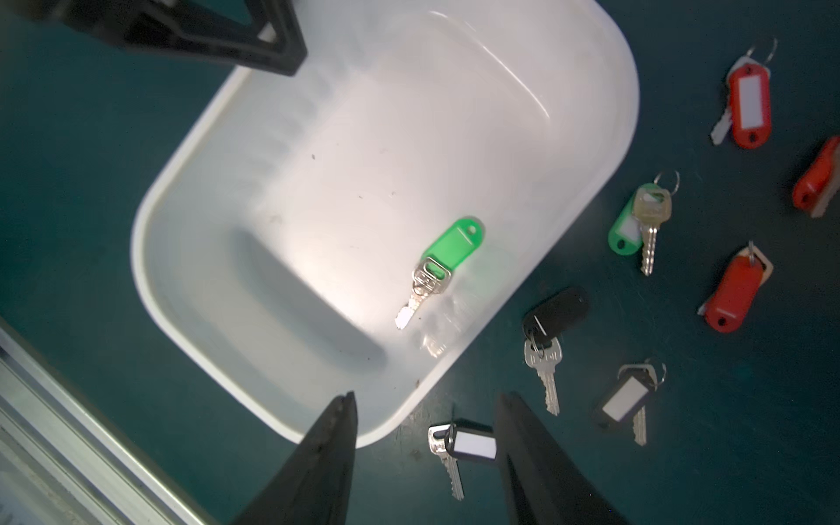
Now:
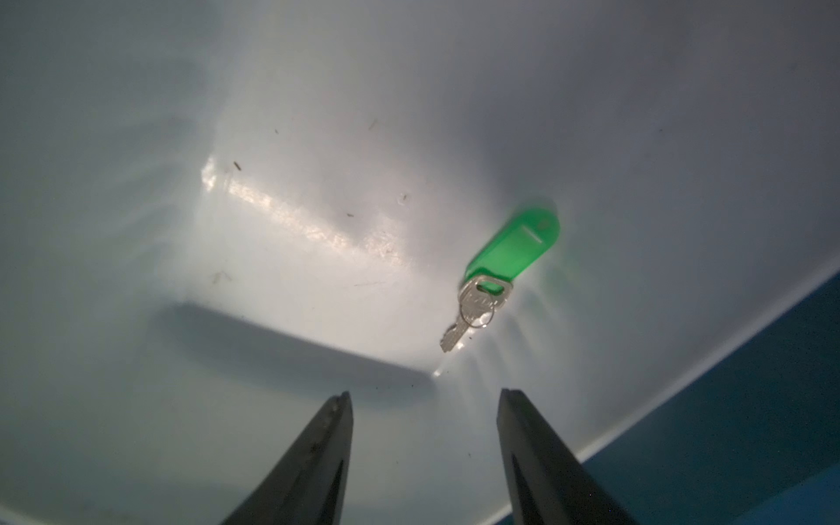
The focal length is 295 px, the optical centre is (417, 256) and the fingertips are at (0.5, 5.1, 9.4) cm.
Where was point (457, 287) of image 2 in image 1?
[414, 268]
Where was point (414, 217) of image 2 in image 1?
[395, 207]
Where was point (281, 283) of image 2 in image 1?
[310, 233]
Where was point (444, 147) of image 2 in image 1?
[416, 171]
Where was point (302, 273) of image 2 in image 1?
[324, 229]
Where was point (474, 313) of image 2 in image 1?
[424, 290]
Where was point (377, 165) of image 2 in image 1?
[380, 173]
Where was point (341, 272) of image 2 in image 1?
[345, 235]
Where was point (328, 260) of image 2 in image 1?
[340, 224]
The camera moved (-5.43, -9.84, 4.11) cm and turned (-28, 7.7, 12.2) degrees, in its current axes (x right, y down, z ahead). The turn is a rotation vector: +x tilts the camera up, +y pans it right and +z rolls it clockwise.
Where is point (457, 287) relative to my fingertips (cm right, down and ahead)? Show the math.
Match in image 1: (414, 268)
Lens distortion: small
Without the rotation = (414, 268) rotated by (28, -7.7, -12.2) degrees = (357, 120)
Shift in y = 120 - 287 = -167 px
Pixels from centre = 120 - 256 = -136 px
Depth = (focal length × move down - pixels from centre × move ahead) / shift = (295 × (-9.84) - (-136) × 4.11) / (-167) = (-2902.8 - (-558.96)) / (-167) = -2343.84 / (-167) = 14.0 cm
Right of the camera = (x - centre x) × depth / focal length = (457 - 417) × 14.0 / 295 = 1.9 cm
Down from the camera = (y - centre y) × depth / focal length = (287 - 256) × 14.0 / 295 = 1.5 cm
Offset = (right, down, depth) - fingertips = (1.9, 1.5, 14.0) - (0.5, 5.1, 9.4) = (1.4, -3.6, 4.6) cm
If I closed now, would that point be between the fingertips? no
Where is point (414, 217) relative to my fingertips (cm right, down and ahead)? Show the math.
Match in image 1: (395, 207)
Lens distortion: small
Without the rotation = (395, 207) rotated by (28, -7.7, -12.2) degrees = (313, 41)
Shift in y = 41 - 217 = -176 px
Pixels from centre = 41 - 256 = -215 px
Depth = (focal length × move down - pixels from centre × move ahead) / shift = (295 × (-9.84) - (-215) × 4.11) / (-176) = (-2902.8 - (-883.65)) / (-176) = -2019.15 / (-176) = 11.5 cm
Right of the camera = (x - centre x) × depth / focal length = (414 - 417) × 11.5 / 295 = -0.1 cm
Down from the camera = (y - centre y) × depth / focal length = (217 - 256) × 11.5 / 295 = -1.5 cm
Offset = (right, down, depth) - fingertips = (-0.1, -1.5, 11.5) - (0.5, 5.1, 9.4) = (-0.6, -6.6, 2.1) cm
If I closed now, would that point be between the fingertips? no
